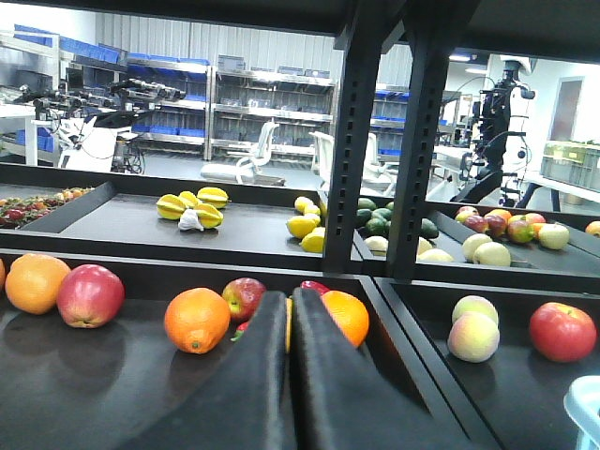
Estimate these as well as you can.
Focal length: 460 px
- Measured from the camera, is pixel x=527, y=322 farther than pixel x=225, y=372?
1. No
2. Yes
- 2. Yes
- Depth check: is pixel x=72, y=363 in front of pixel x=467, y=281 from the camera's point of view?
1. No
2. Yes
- 2. Yes
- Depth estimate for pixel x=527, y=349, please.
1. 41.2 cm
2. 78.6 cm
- 2. 78.6 cm
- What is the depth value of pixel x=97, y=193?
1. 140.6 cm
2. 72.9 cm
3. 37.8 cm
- 1. 140.6 cm
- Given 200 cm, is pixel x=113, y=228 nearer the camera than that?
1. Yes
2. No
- 1. Yes
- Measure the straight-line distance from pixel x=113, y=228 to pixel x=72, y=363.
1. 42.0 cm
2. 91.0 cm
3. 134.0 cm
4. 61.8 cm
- 4. 61.8 cm
